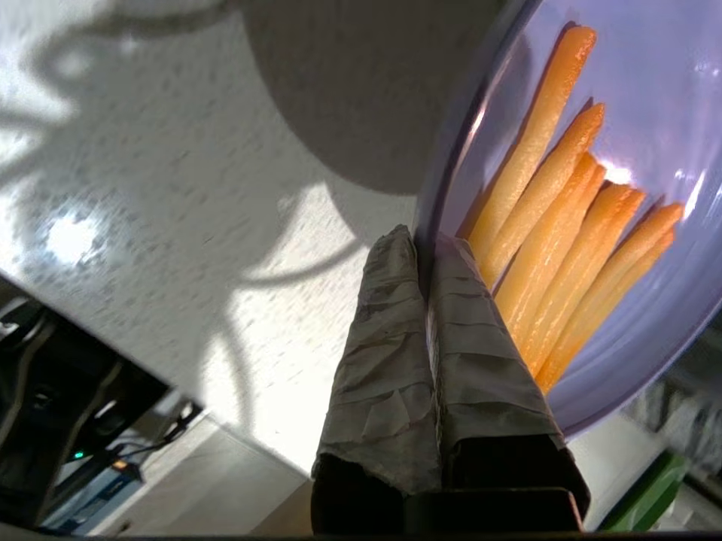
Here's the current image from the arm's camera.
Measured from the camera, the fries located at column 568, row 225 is 0.176 m away.
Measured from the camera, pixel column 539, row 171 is 0.165 m away.
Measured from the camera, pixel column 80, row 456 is 0.846 m away.
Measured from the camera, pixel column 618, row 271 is 0.195 m away.
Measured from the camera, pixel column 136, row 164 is 0.188 m away.
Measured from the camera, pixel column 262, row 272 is 0.241 m away.
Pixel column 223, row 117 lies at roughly 0.197 m from the camera.
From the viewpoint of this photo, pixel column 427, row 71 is 0.237 m away.
